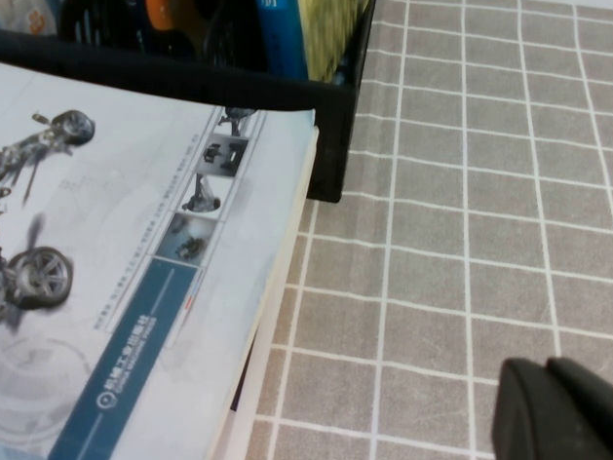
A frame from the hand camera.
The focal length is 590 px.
### What distance is the cloth located at [464, 191] from the camera at?
I'd say 0.404 metres.

### I want the depth gap: how far behind the spot at pixel [345, 86] is the spot at pixel [471, 11]?
Depth difference is 0.217 metres.

### From where this photo was taken, how far away is the spot at pixel [395, 357]?
Roughly 0.324 metres.

### Which one is less deep in the scene, the spot at pixel [238, 153] or the spot at pixel [166, 36]?
Should be the spot at pixel [238, 153].

